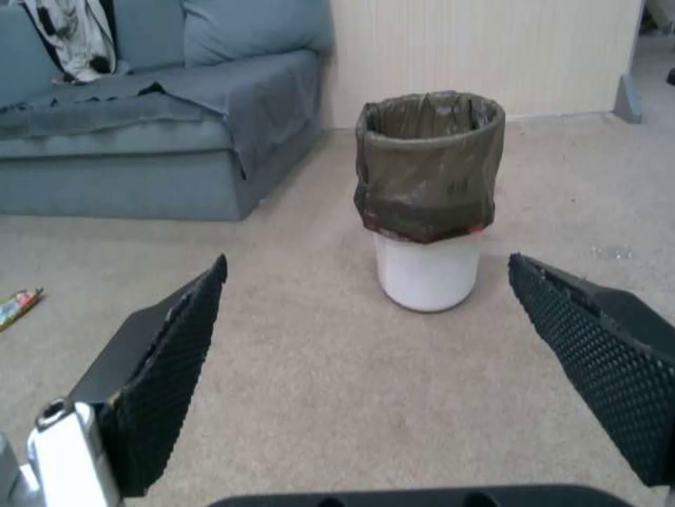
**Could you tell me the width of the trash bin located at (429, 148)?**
23.9 cm

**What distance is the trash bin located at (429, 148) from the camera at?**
51.4 cm

